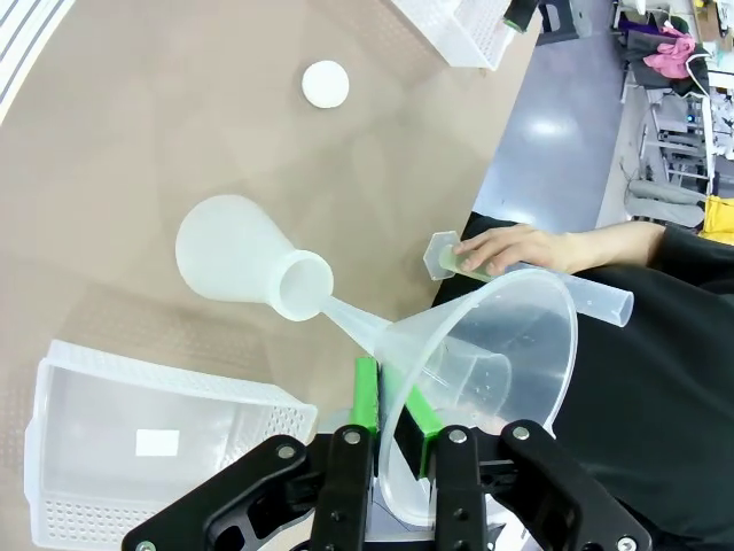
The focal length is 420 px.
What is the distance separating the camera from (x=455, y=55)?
19.52 inches

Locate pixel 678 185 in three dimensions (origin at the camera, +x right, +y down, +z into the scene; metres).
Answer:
(3.862, -1.195, 4.116)

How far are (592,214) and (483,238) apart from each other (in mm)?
3102

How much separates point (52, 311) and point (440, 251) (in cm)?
44.1

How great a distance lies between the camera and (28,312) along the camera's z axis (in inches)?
11.11

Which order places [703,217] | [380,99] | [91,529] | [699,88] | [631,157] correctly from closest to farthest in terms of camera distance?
1. [91,529]
2. [380,99]
3. [699,88]
4. [703,217]
5. [631,157]

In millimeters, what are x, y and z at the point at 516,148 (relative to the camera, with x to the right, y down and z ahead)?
(814, -736, 2148)

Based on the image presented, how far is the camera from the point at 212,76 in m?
0.345

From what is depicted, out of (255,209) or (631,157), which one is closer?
(255,209)

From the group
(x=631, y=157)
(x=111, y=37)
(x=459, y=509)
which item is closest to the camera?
(x=459, y=509)

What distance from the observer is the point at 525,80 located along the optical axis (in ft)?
6.780

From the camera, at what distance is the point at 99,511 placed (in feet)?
1.111

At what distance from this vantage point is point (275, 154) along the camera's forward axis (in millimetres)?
409

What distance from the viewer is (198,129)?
0.352 metres

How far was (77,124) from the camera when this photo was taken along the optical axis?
27.8 centimetres

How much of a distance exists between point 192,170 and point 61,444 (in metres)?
0.312

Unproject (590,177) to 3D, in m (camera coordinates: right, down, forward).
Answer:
(1.721, -0.810, 2.888)

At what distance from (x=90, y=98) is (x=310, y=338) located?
0.357m

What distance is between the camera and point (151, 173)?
1.098 feet

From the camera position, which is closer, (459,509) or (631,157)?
(459,509)

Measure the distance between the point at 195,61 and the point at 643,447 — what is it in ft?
2.080

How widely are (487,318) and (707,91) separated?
3566mm
